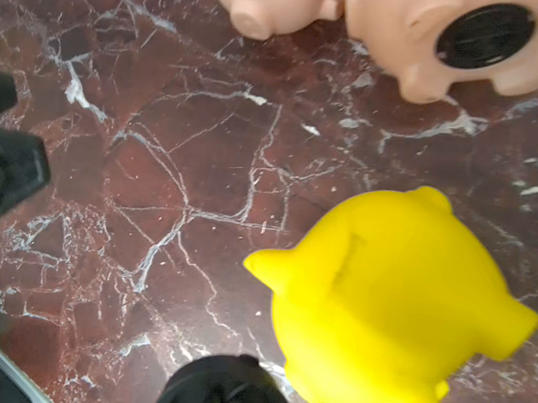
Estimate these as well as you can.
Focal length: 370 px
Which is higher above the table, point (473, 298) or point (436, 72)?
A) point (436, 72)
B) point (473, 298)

B

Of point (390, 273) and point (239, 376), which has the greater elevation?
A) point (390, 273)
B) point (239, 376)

B

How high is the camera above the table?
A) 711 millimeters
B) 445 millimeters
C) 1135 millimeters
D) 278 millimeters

D

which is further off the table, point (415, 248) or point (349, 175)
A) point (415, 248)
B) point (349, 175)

A

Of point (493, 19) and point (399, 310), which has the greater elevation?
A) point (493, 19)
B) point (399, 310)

B

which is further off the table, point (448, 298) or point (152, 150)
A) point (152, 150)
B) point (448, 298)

B

